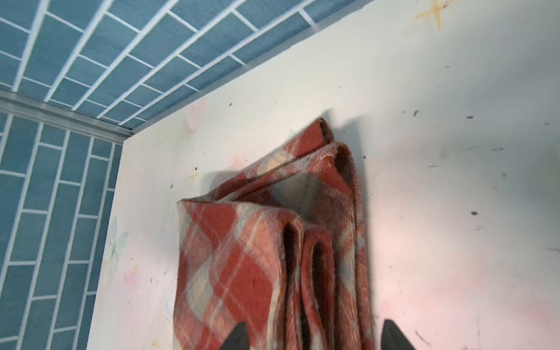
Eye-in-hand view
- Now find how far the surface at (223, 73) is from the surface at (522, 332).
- ~42.0 cm
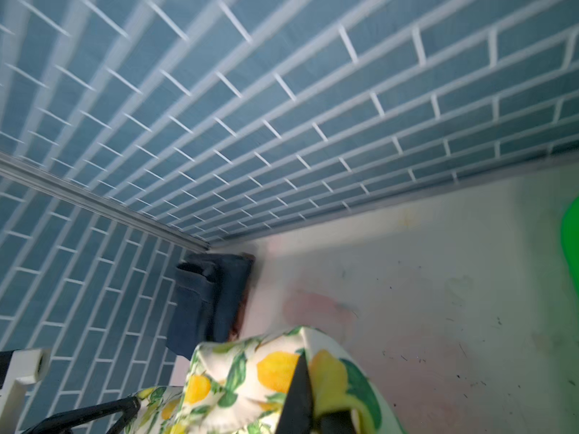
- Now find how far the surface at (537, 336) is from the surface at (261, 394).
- ~37.2 cm
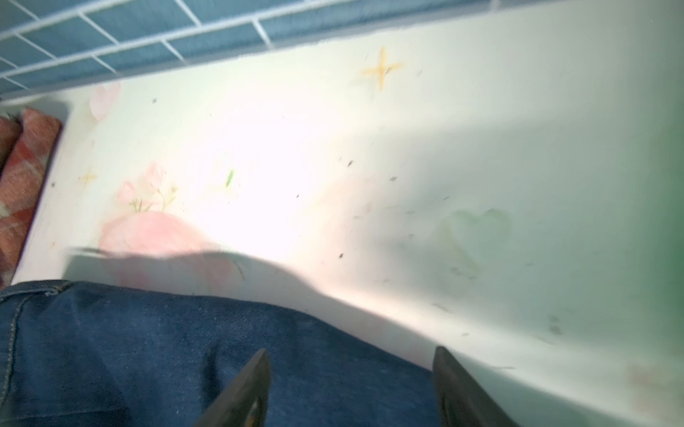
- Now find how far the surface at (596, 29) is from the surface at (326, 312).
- ~24.1 cm
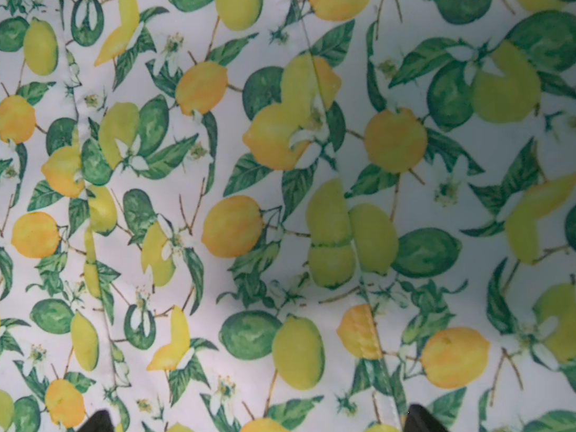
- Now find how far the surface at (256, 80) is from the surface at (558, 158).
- ~11.7 cm
